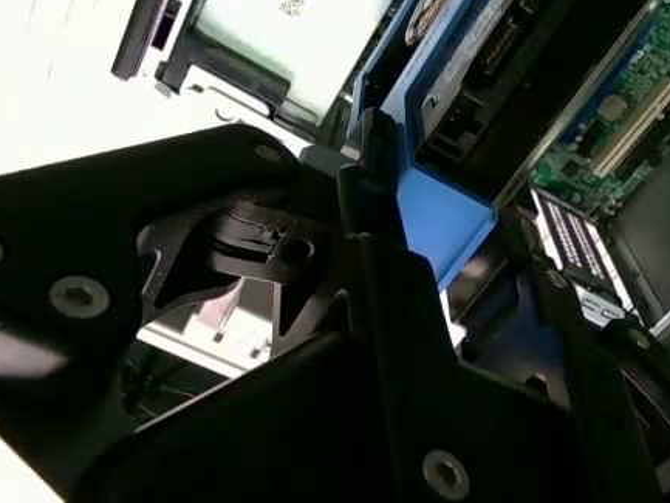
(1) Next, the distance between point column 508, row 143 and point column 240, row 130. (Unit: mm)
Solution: About 62 mm.
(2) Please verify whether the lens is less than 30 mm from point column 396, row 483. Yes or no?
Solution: No.
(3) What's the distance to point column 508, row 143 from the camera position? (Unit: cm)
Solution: About 13.6 cm.
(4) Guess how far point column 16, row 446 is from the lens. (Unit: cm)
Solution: About 6.6 cm.
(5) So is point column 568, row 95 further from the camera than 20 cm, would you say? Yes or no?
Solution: No.
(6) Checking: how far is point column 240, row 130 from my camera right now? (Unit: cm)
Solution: About 11.1 cm.
